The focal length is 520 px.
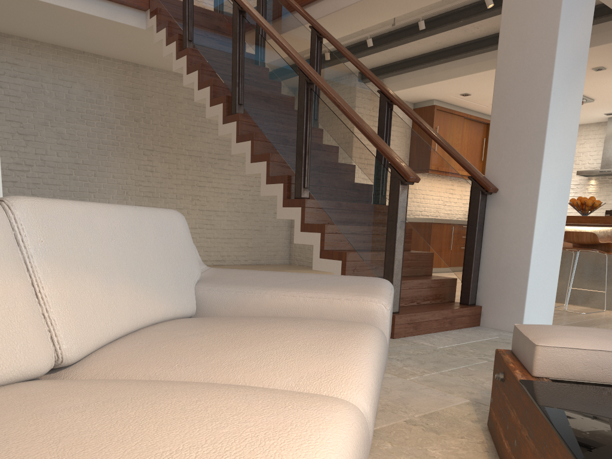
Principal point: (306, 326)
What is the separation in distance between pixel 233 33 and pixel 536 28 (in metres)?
2.54

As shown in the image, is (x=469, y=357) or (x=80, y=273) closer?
(x=80, y=273)

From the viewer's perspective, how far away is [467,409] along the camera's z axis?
215 cm

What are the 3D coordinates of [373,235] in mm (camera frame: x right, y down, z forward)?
(463, -625, 3585)

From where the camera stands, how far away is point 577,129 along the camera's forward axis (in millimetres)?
3791

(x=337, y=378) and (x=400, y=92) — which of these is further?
(x=400, y=92)

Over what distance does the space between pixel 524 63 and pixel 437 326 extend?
75.5 inches

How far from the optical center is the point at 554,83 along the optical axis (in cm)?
350

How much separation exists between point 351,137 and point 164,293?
249 centimetres

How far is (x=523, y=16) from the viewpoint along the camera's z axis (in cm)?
360

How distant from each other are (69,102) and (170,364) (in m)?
7.13

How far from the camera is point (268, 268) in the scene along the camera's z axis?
8.50 metres

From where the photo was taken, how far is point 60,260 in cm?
120

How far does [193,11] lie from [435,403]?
4917mm

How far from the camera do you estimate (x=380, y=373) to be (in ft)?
4.20

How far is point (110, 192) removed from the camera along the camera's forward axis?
7452 mm

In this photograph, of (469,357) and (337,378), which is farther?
(469,357)

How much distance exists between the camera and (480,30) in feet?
20.0

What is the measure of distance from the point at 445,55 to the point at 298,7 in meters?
2.43

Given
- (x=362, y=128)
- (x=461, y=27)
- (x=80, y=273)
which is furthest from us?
(x=461, y=27)

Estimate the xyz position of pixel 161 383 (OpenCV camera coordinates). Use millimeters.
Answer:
(-268, 106, 964)

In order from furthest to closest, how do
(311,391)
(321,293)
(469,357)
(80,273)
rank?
(469,357)
(321,293)
(80,273)
(311,391)

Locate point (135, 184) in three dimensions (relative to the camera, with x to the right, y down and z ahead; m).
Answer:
(-2.51, -2.09, 7.65)
